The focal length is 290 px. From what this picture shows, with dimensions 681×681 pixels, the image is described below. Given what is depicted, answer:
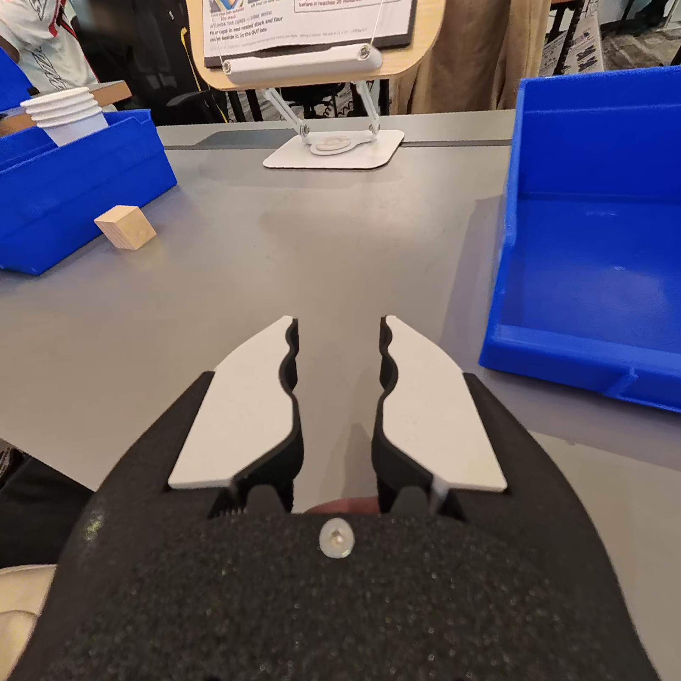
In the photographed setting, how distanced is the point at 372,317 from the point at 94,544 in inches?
8.40

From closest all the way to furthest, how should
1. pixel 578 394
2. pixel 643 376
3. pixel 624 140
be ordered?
pixel 643 376, pixel 578 394, pixel 624 140

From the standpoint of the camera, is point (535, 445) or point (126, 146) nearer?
point (535, 445)

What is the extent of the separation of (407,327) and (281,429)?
0.067 m

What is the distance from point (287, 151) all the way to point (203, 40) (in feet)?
0.574

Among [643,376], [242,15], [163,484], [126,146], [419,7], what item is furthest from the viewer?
[126,146]

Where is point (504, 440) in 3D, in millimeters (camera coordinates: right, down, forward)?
(41, 25, 71)

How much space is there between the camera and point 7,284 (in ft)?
1.175

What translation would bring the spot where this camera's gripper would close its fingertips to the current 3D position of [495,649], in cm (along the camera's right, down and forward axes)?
(2.1, 5.1, -10.5)

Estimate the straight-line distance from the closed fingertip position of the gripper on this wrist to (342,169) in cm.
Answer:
40.8

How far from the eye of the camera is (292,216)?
1.243ft

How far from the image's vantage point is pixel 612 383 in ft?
0.486

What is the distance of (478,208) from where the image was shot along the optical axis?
0.332m

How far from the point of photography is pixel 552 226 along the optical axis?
11.36 inches

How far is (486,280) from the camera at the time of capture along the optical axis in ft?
0.839

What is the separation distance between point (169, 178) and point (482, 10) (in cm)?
150.5

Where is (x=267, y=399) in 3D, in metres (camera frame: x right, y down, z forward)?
(-0.021, 0.017, 0.082)

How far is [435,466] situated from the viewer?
65 mm

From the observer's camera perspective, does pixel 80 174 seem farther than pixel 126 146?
No

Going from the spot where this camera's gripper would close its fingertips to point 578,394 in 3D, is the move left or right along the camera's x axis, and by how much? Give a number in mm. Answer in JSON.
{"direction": "right", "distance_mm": 150}

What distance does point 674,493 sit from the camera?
14.2 cm

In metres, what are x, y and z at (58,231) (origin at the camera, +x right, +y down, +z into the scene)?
(-0.360, -0.139, 0.365)

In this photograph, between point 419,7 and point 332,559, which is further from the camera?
point 419,7

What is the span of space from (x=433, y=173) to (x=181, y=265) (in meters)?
0.356

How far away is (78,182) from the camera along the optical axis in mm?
370

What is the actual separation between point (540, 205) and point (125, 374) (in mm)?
442

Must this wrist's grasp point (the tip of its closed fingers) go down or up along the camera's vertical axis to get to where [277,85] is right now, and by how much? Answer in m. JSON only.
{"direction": "up", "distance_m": 0.336}
